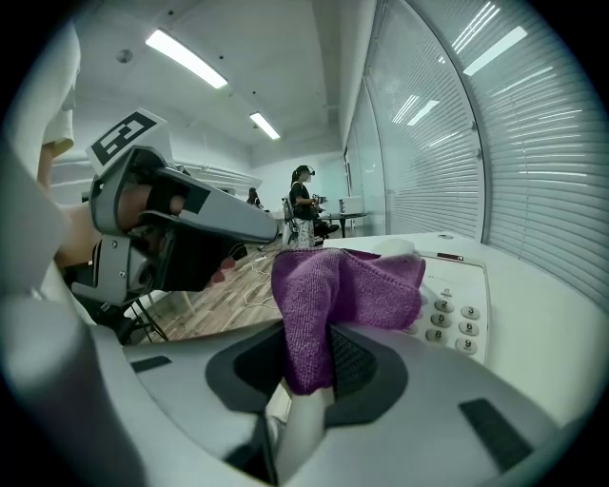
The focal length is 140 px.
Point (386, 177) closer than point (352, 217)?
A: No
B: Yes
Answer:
B
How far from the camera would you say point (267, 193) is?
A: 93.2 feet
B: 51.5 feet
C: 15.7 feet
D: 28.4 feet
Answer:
C
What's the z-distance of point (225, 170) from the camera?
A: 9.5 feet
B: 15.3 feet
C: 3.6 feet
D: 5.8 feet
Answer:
A
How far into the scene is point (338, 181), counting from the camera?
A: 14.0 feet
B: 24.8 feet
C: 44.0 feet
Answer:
A
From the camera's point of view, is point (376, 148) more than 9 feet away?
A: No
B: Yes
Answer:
A
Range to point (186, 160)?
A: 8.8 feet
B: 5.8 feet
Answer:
B
